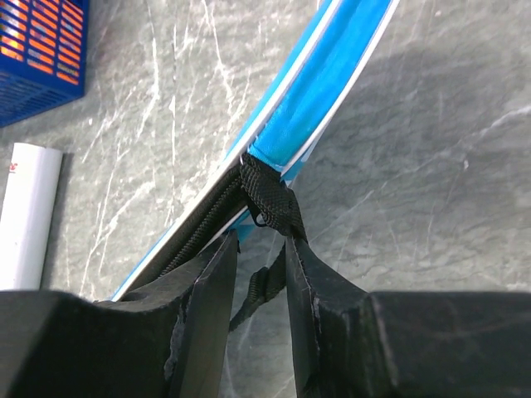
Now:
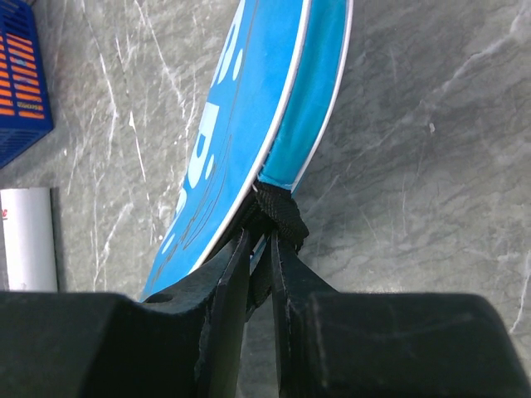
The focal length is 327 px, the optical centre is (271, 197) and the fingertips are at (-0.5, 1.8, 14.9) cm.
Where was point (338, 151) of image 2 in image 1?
[377, 169]
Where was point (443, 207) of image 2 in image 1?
[465, 234]
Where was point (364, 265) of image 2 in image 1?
[383, 275]
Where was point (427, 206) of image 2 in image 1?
[451, 230]
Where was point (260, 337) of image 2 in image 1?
[263, 332]
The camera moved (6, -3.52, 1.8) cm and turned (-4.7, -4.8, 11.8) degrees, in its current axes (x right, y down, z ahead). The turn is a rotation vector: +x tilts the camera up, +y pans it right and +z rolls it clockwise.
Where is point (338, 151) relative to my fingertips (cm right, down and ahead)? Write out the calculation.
Same point in image 1: (377, 169)
Lens distortion: small
With the camera's turn undone = (377, 169) rotated by (4.7, 4.8, -11.8) degrees = (398, 116)
Shift in x = 398 - 338 = 60 px
Pixels from centre = 398 - 271 = 127 px
Depth = (focal length * move right - pixels from centre * move ahead) / shift = (327 * 6 - 127 * 1.8) / 60 = (1962 - 228.6) / 60 = 1733.4 / 60 = 28.9 cm
Right of the camera = (x - centre x) * depth / focal length = (338 - 271) * 28.9 / 327 = 5.9 cm
Down from the camera = (y - centre y) * depth / focal length = (151 - 197) * 28.9 / 327 = -4.1 cm
From the fingertips = (right, down, depth) - fingertips = (5.9, -4.1, 28.9) - (-0.5, 1.8, 14.9) = (6.4, -5.9, 14.0) cm
If I closed now, would that point be between the fingertips? no
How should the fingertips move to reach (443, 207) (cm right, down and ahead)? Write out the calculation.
Same point in image 1: (465, 234)
Lens distortion: small
With the camera's turn undone = (465, 234) rotated by (4.7, 4.8, -11.8) degrees = (505, 163)
Shift in x = 505 - 443 = 62 px
Pixels from centre = 505 - 271 = 234 px
Depth = (focal length * move right - pixels from centre * move ahead) / shift = (327 * 6 - 234 * 1.8) / 62 = (1962 - 421.2) / 62 = 1540.8 / 62 = 24.9 cm
Right of the camera = (x - centre x) * depth / focal length = (443 - 271) * 24.9 / 327 = 13.1 cm
Down from the camera = (y - centre y) * depth / focal length = (207 - 197) * 24.9 / 327 = 0.8 cm
From the fingertips = (right, down, depth) - fingertips = (13.1, 0.8, 24.9) - (-0.5, 1.8, 14.9) = (13.6, -1.0, 10.0) cm
If I closed now, would that point be between the fingertips? no
